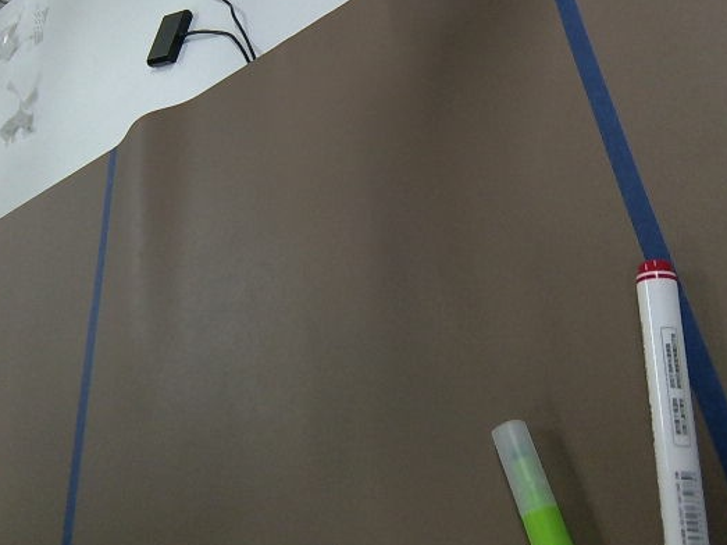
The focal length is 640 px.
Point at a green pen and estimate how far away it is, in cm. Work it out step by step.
Location: (537, 506)
Endpoints: (515, 498), (549, 486)
Apparent size = sqrt((549 - 515)^2 + (498 - 486)^2) = 36 px
Actual size: about 1.5 cm
Distance = focal length * actual size / apparent size = 640 * 1.5 / 36 = 26.7 cm
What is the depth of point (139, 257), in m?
0.489
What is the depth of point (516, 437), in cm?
27.9
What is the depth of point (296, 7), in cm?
68.2
